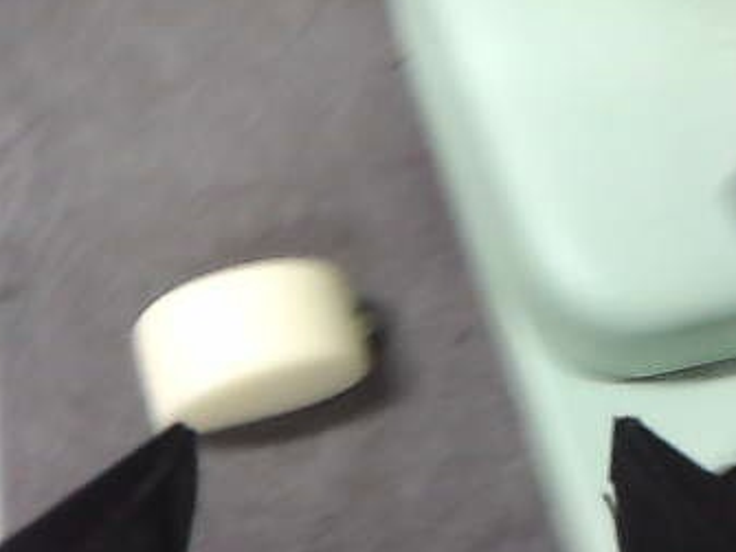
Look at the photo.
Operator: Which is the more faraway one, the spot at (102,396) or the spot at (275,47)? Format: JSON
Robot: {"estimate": "spot at (275,47)"}
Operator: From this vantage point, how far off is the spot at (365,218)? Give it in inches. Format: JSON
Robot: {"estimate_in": 12.8}
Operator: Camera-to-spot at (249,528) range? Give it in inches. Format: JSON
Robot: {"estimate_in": 11.2}
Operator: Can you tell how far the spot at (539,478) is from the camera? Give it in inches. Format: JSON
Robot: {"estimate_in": 11.4}
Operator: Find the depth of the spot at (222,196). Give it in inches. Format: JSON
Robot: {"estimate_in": 13.0}
